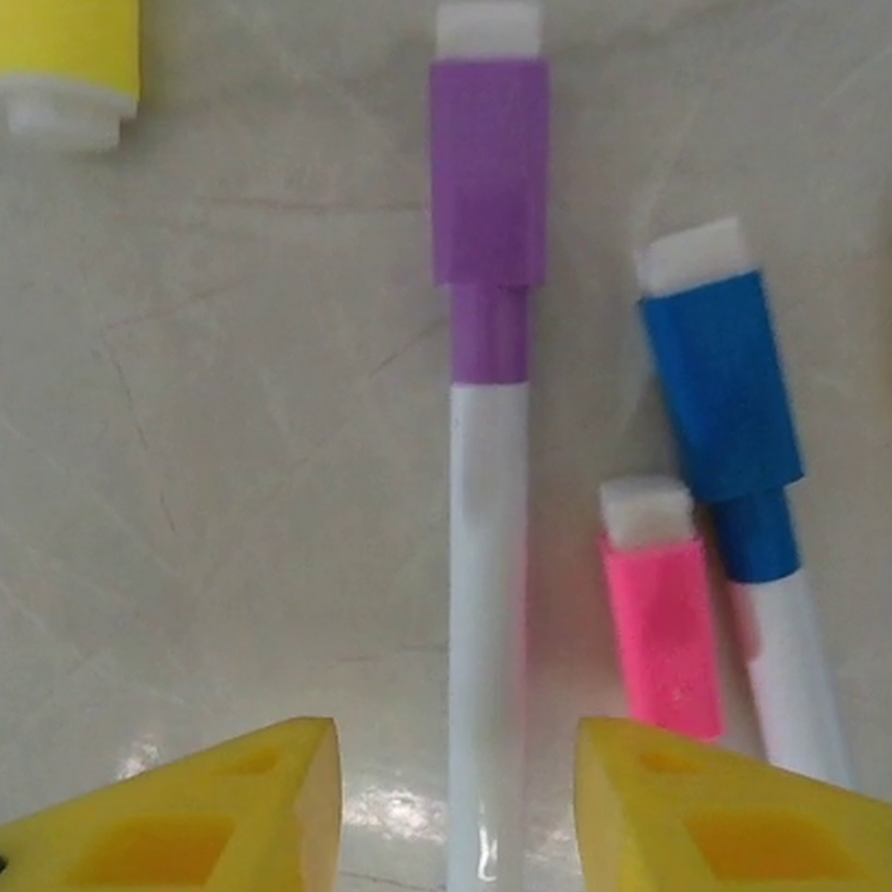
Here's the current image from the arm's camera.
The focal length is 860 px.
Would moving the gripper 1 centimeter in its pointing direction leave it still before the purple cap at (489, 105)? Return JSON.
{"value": true}
